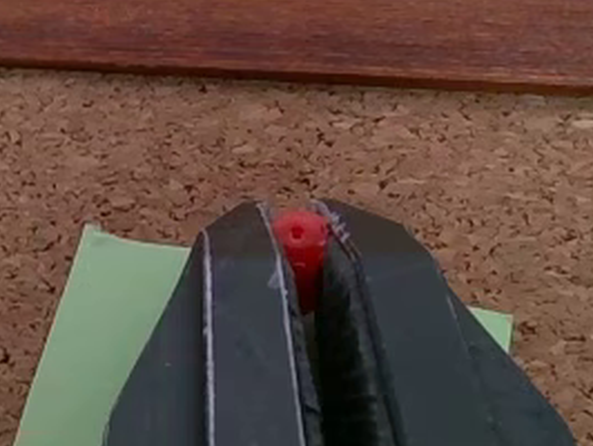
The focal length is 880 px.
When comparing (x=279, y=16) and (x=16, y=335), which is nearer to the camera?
(x=16, y=335)

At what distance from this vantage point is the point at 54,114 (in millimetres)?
121

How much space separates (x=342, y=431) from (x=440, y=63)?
0.07 metres

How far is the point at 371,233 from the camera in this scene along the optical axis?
90 millimetres

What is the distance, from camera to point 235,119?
4.76 inches

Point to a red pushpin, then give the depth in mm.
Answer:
(297, 235), 95 mm

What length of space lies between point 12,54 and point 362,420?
82 mm

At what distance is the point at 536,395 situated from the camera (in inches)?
2.70

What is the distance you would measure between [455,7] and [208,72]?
36 millimetres

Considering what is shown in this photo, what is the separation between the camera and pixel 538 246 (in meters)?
0.11

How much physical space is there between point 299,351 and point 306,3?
0.227ft

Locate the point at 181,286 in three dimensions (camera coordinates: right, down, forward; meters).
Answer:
(-0.011, 0.006, 0.085)

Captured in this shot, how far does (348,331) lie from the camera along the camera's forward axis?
0.08 meters

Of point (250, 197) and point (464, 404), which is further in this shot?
point (250, 197)

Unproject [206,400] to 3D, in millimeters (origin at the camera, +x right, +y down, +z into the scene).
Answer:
(-7, 13, 67)

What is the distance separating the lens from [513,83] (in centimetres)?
12.2

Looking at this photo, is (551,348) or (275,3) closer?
(551,348)

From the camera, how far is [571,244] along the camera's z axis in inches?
4.42
